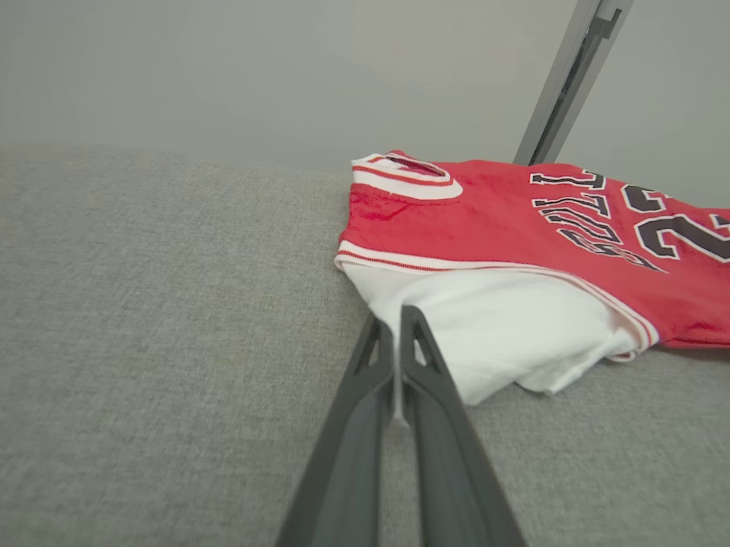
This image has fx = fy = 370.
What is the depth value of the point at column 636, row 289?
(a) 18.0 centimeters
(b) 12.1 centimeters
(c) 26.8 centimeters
a

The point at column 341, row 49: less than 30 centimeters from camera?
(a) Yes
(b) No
b

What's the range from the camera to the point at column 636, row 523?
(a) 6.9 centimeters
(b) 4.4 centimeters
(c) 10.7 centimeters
c

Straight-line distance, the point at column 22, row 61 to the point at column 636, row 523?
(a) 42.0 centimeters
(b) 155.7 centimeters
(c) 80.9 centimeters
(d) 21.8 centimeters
c

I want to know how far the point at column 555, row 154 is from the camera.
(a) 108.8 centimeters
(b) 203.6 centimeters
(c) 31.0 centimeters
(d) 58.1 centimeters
d

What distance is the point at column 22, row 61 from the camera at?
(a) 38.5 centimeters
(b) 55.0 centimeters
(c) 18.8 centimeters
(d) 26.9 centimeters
b

